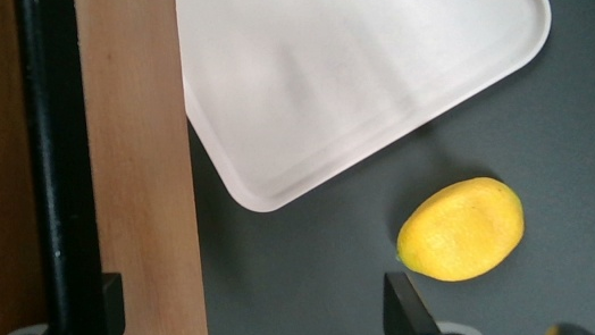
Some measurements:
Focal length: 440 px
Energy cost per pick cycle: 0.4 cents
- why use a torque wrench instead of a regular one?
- It lets you tighten a bolt to a set torque so you don't over- or under-tighten it.
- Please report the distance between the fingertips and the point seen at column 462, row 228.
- ~17.3 cm
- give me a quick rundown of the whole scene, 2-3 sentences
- A white tray with rounded corners sits on a dark grey surface, with a yellow fruit lying near it. A wooden strip and a black bar run along the left side. Dark gripper fingertips show at the bottom edge, and a bit of something yellow peeks in at the bottom right.
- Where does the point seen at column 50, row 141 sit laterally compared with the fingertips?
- Left by 4.4 cm
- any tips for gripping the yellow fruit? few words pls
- Gentle grip around its middle
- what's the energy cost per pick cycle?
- The energy cost per pick cycle is 0.4 cents.
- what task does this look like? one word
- Sorting
